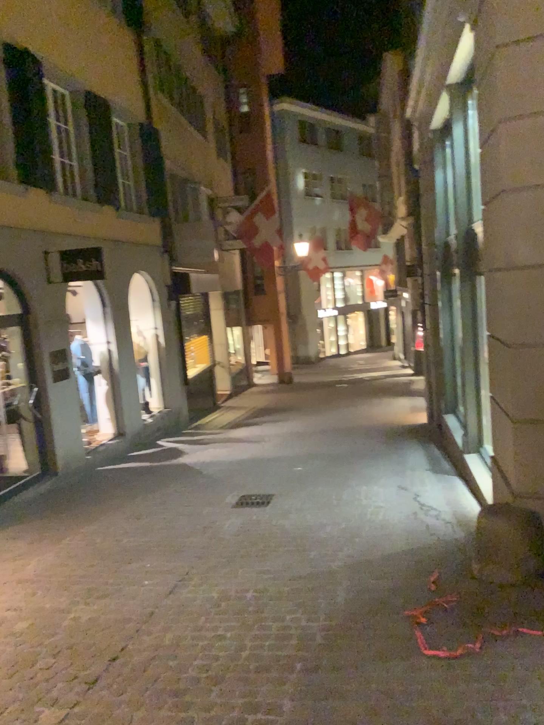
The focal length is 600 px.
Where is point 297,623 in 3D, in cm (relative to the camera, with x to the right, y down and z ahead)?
(15, 152, 341)

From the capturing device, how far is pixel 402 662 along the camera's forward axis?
113 inches

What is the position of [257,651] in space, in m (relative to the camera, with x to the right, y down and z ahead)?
(-0.07, 1.55, 3.14)

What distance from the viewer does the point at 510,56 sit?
11.3ft

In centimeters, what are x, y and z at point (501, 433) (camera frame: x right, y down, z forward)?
(143, 49, 374)

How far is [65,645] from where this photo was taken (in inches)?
133

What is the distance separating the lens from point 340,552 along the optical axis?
4.45 meters

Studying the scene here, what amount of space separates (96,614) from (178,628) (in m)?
0.62

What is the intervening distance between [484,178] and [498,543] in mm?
2246

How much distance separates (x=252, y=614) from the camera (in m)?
3.57

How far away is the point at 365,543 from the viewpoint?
4.57 metres

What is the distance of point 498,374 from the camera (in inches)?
146

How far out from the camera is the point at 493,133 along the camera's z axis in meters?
3.63

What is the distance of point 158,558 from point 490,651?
8.52 ft

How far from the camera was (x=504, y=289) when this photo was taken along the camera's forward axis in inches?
141
